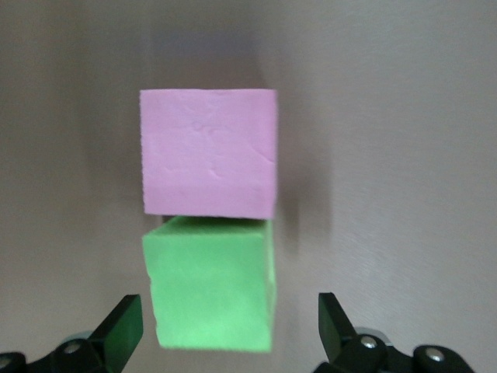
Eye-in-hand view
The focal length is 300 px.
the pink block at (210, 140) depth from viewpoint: 136 mm.
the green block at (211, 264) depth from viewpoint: 137 mm.
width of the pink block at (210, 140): 62 mm.
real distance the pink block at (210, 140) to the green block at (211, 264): 57 mm.
